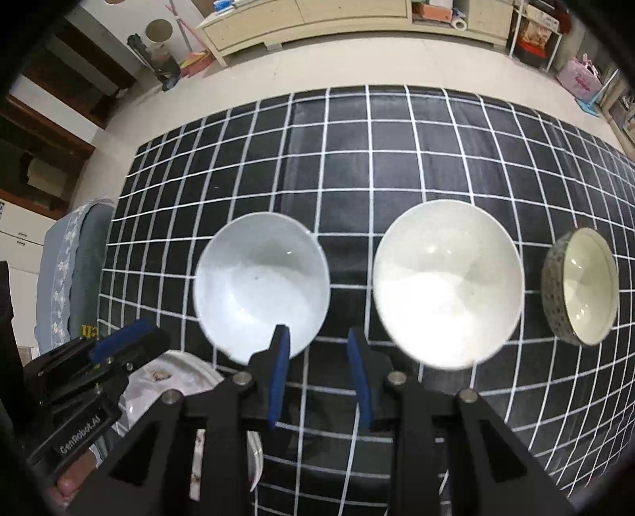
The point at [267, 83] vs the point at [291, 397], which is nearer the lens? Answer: point at [291, 397]
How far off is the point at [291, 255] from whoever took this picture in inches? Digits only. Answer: 8.1
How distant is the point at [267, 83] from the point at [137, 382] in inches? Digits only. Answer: 48.7
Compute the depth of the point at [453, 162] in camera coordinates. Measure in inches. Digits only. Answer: 8.1
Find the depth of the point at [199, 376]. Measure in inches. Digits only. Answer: 7.5
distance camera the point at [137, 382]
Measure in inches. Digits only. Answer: 8.1
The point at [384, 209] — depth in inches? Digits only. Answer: 8.5
